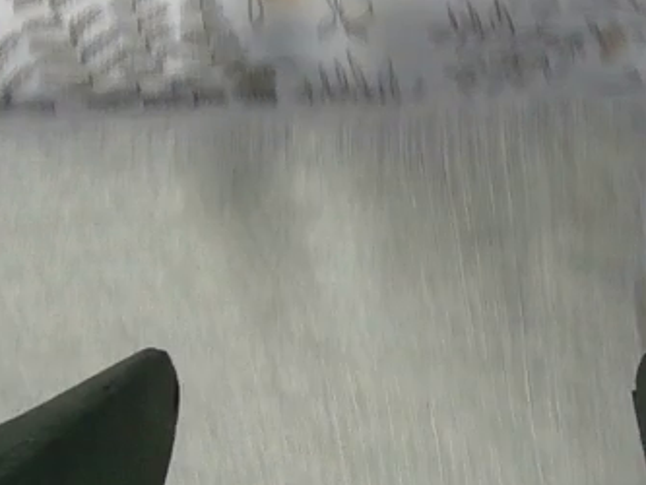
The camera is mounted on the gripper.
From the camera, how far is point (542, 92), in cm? Depth: 16.5 centimetres.
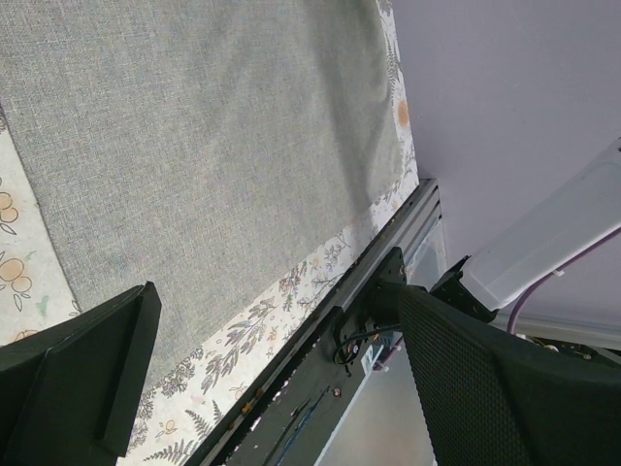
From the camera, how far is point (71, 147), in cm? Depth: 23.5 centimetres.
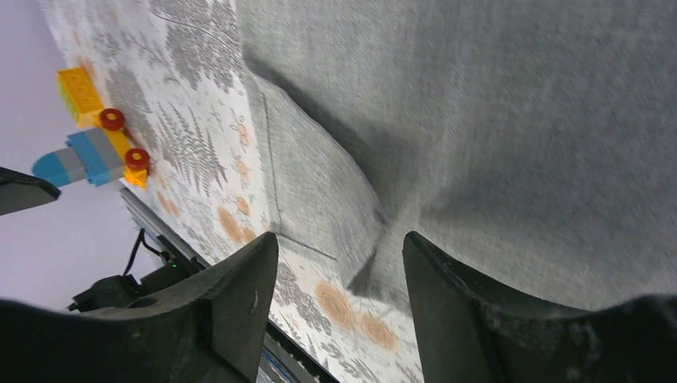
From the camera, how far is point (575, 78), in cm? Depth: 9.5 centimetres.
